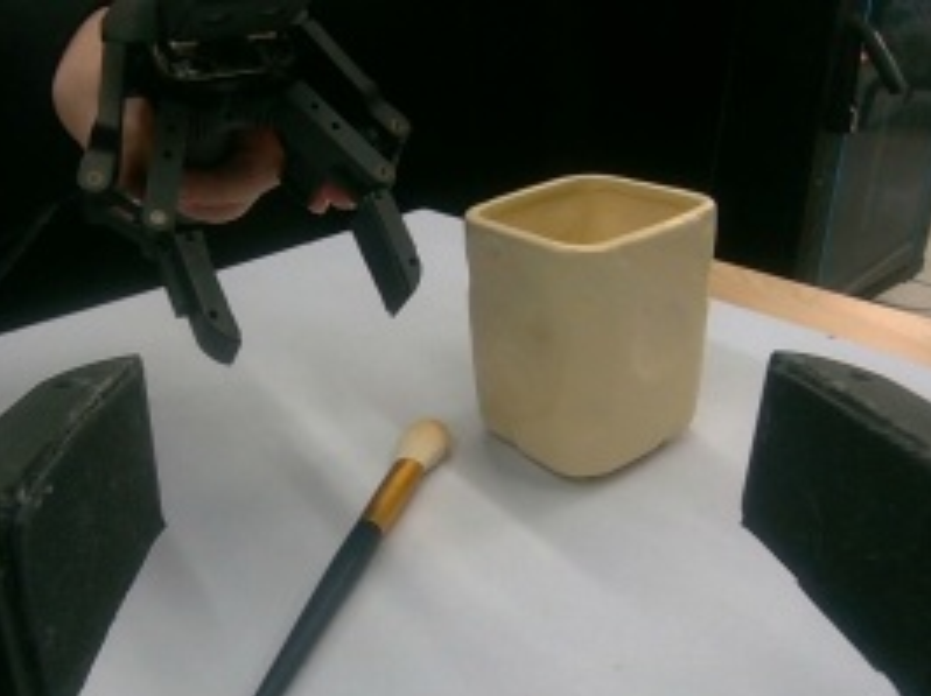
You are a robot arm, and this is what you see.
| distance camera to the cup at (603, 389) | 306 millimeters |
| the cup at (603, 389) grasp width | 99 millimeters |
